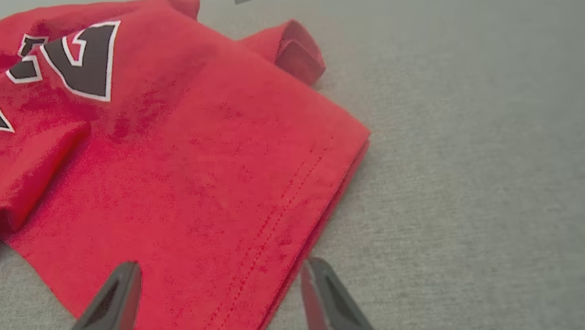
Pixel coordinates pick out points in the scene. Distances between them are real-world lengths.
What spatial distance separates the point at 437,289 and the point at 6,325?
0.165m

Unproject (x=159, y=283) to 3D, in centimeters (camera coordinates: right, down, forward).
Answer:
(-4.8, 4.3, 13.8)

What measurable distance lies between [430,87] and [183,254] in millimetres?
139

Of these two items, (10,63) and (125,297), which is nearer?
(125,297)

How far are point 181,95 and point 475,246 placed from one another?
0.136 m

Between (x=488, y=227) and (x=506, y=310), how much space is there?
0.095 feet

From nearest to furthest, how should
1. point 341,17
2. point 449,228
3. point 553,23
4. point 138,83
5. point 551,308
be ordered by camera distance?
point 551,308 < point 449,228 < point 138,83 < point 553,23 < point 341,17

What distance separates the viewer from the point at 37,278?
6.21 inches

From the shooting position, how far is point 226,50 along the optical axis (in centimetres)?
18.1

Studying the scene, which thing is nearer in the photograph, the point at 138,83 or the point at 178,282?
the point at 178,282

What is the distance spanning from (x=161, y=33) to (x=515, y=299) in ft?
0.575

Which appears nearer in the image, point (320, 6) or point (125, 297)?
point (125, 297)

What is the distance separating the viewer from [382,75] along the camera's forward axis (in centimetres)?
22.2

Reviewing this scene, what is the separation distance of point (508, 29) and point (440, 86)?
62 millimetres

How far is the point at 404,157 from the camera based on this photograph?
172mm

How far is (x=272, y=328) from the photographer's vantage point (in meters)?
0.127

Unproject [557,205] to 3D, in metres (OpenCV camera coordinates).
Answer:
(0.085, 0.014, 0.145)

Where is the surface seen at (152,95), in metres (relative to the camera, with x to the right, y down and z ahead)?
(-0.070, -0.035, 0.195)

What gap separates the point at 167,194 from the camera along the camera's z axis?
0.170 meters

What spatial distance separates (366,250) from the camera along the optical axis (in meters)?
0.143

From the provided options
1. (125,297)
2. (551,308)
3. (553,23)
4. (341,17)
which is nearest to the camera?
(125,297)

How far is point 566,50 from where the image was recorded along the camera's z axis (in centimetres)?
21.0

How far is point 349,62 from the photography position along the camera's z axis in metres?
0.241
